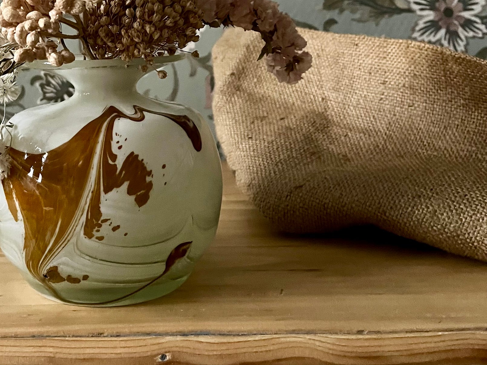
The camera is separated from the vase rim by 620 mm.
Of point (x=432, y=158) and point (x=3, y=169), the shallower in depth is point (x=3, y=169).
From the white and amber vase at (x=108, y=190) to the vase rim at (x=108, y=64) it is 76 mm.
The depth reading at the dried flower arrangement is 597 mm.
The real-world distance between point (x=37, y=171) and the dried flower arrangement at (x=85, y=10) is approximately 101 mm.
